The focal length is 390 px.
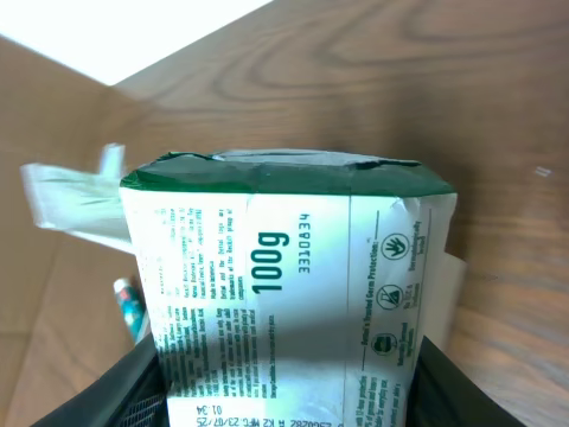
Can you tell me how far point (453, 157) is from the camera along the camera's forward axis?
25.5 cm

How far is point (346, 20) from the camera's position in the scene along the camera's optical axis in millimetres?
367

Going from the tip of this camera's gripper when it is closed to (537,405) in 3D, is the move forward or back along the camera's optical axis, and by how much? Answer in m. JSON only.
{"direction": "forward", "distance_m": 0.095}

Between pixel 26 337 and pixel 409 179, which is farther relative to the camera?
pixel 26 337

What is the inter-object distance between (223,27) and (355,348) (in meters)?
0.58

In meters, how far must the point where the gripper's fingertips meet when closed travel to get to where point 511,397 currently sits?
0.17

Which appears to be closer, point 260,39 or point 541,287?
point 541,287

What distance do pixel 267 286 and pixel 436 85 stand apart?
0.862 ft

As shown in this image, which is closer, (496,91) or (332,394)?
(332,394)

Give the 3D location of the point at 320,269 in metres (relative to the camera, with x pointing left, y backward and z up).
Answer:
(-0.006, -0.064, -0.009)

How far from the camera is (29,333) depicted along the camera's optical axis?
2.785 feet

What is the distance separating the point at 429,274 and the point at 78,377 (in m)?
0.69

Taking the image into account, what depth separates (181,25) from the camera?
23.07 inches

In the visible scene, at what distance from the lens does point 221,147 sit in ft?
1.55

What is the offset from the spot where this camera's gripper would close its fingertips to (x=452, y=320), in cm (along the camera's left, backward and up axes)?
(-10.0, -13.4, -3.0)

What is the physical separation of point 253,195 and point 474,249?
0.21 m

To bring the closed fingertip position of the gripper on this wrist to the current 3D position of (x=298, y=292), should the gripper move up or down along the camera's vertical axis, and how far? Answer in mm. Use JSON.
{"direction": "up", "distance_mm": 21}

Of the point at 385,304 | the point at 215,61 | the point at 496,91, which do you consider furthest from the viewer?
the point at 215,61

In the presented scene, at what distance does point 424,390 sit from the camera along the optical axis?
6.9 cm

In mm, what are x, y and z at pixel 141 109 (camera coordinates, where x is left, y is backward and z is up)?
(267, -717, 194)

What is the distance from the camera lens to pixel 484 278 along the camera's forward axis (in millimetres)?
223

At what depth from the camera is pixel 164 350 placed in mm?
75

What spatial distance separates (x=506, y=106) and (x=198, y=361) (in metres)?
0.25

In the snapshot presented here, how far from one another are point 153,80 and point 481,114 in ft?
2.04

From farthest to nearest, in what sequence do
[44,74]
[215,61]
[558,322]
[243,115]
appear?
1. [44,74]
2. [215,61]
3. [243,115]
4. [558,322]

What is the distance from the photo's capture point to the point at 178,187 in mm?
62

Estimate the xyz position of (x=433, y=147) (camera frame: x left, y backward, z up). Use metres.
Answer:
(-0.104, -0.267, 0.046)
